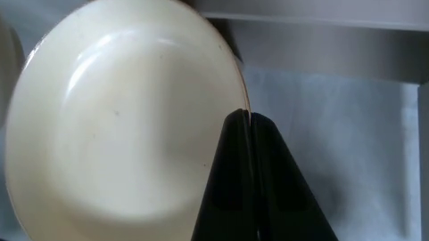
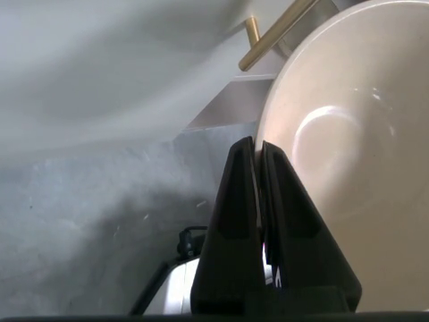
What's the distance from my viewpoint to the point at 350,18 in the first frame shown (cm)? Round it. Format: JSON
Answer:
{"value_cm": 38}
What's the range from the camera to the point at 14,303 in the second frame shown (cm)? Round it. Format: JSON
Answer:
{"value_cm": 64}
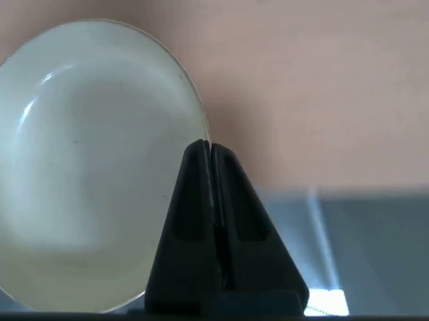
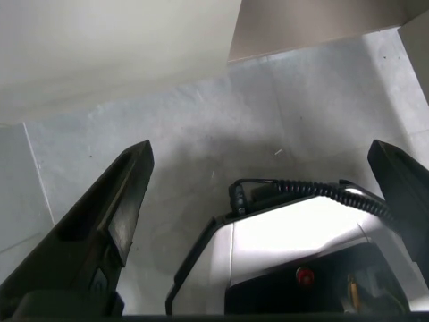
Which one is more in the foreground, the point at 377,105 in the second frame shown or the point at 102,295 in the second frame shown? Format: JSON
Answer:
{"value": "point at 377,105 in the second frame shown"}
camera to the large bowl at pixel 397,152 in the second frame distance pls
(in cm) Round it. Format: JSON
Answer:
{"value_cm": 19}
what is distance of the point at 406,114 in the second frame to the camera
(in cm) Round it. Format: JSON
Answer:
{"value_cm": 18}
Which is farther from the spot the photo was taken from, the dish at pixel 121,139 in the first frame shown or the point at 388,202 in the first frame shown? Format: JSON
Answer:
{"value": "point at 388,202 in the first frame shown"}
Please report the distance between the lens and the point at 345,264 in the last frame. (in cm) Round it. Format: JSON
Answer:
{"value_cm": 47}
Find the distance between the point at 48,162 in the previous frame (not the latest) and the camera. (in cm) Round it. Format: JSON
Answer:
{"value_cm": 18}
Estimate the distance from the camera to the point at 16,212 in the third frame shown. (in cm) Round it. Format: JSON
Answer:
{"value_cm": 18}
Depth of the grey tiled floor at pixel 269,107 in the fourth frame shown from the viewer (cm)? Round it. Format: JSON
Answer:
{"value_cm": 71}
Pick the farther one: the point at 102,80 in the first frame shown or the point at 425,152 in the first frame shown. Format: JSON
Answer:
{"value": "point at 425,152 in the first frame shown"}
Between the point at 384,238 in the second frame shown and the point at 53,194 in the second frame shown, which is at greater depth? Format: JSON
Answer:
{"value": "point at 53,194 in the second frame shown"}
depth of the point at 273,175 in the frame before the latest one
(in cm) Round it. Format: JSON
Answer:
{"value_cm": 19}
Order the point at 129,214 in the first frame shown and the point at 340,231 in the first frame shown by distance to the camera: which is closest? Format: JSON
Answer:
{"value": "point at 129,214 in the first frame shown"}
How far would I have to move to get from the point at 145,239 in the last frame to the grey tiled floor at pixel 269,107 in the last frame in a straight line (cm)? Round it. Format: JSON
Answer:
{"value_cm": 43}
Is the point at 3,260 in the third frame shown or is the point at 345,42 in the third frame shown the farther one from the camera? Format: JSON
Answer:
{"value": "point at 345,42 in the third frame shown"}
